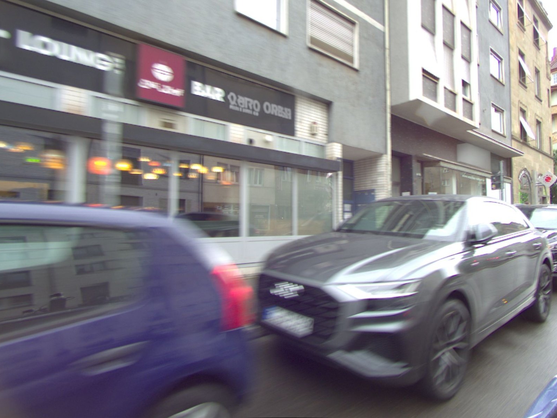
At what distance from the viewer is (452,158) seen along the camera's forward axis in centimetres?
1423

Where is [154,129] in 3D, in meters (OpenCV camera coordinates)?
(-2.12, -1.31, 5.97)

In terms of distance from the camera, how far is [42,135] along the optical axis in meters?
5.09

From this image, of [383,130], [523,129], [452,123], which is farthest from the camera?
[523,129]

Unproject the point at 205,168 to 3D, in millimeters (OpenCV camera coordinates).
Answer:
(-1449, -768, 6915)

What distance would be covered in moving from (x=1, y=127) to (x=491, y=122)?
738 inches

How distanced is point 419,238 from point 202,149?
463 centimetres

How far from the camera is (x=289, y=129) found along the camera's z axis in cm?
840

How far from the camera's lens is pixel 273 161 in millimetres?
7865

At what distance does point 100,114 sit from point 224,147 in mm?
2169

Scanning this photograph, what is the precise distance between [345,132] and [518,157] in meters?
15.1

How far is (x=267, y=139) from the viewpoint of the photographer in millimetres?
8020

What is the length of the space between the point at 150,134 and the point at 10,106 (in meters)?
1.85

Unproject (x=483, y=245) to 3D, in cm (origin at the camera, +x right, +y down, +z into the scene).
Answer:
(204, 35, 338)

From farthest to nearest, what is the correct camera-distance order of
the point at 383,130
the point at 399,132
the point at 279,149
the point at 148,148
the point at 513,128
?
the point at 513,128, the point at 399,132, the point at 383,130, the point at 279,149, the point at 148,148

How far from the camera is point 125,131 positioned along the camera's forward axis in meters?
5.69

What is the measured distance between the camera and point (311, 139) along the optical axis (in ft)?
29.4

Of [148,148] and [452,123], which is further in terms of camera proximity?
[452,123]

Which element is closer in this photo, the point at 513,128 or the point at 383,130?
the point at 383,130

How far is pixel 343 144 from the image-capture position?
378 inches

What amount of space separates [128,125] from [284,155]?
330 cm

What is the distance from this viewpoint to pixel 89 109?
18.9 feet

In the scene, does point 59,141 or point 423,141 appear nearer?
point 59,141
